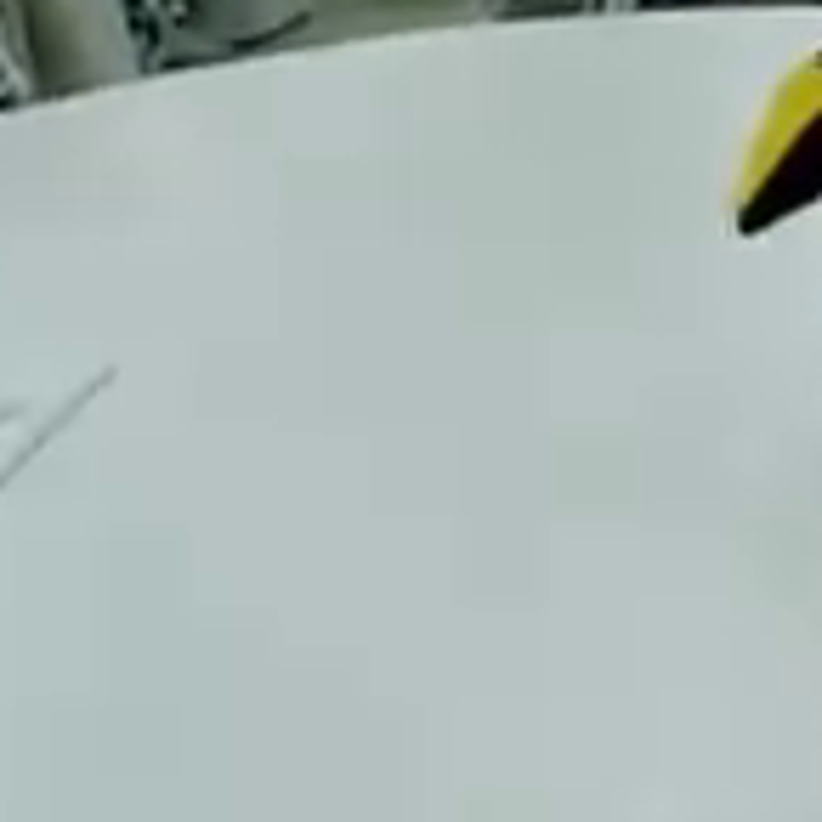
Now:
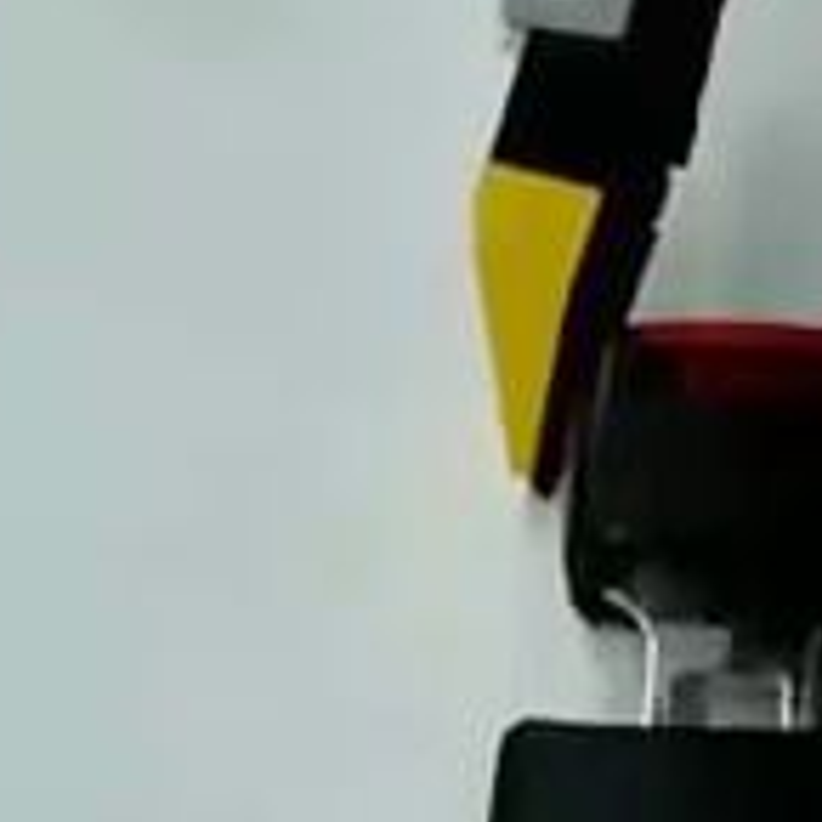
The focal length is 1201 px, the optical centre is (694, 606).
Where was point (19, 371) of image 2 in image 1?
[318, 518]
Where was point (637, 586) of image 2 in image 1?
moved
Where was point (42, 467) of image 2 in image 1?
[326, 597]
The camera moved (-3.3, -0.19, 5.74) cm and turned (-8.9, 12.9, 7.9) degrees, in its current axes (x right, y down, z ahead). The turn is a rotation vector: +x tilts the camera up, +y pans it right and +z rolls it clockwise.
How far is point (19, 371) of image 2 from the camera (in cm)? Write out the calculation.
In image 1: (318, 518)
Lens distortion: too large to triangulate
Depth ≈ 21.8 cm
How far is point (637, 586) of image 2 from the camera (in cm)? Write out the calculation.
In image 1: it moved, so can't triangulate
Depth ≈ 16.1 cm
